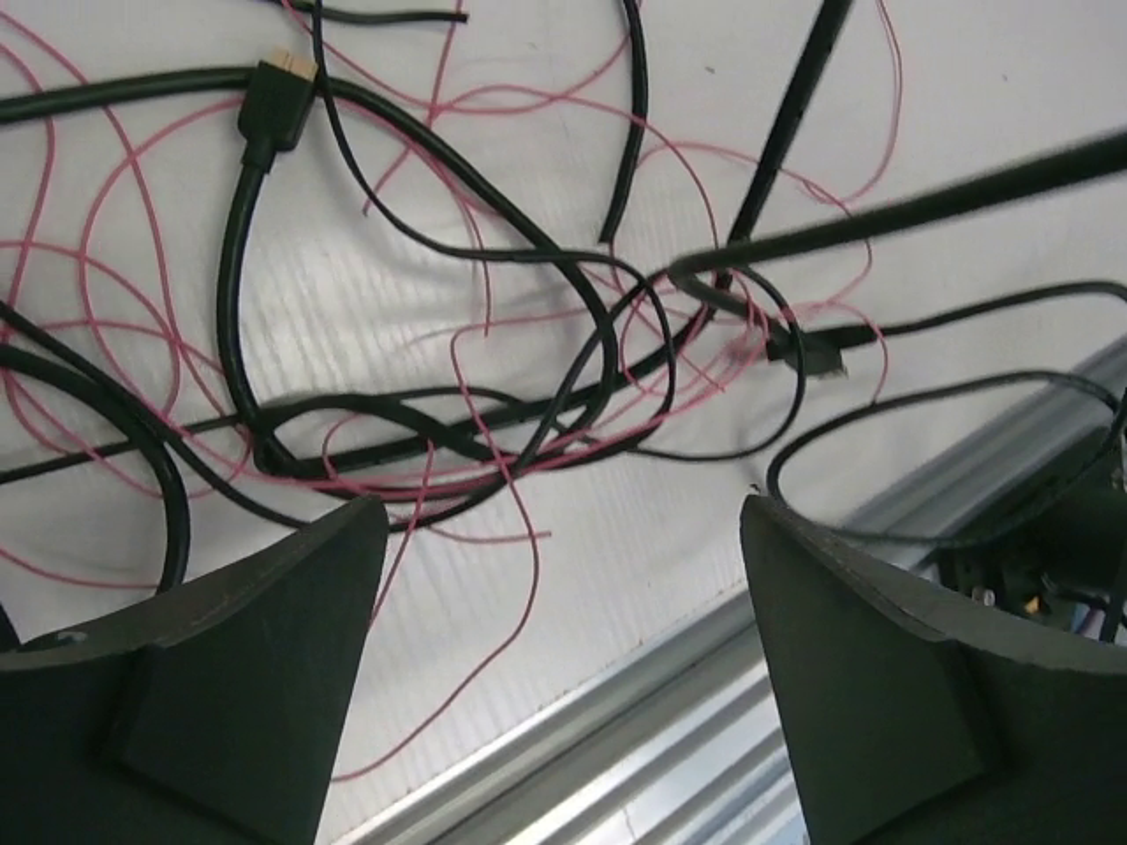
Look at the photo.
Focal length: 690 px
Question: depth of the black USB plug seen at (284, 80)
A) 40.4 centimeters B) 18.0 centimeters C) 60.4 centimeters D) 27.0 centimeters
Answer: B

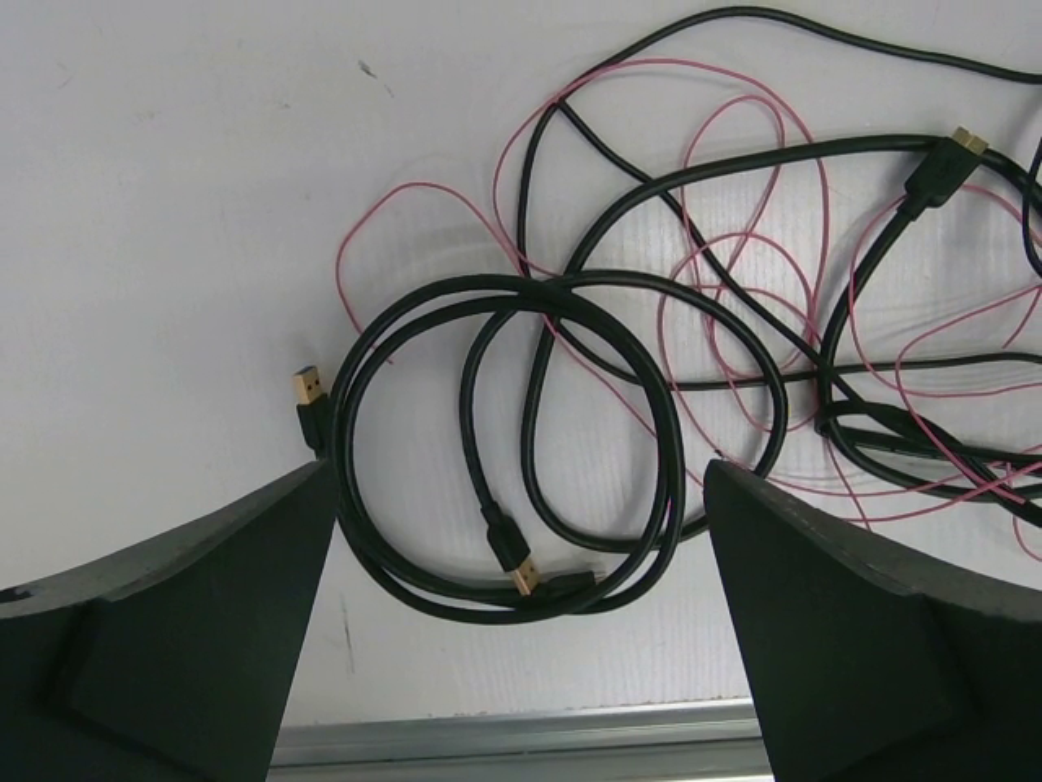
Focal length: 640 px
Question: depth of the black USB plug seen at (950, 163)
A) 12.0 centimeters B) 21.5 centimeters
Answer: B

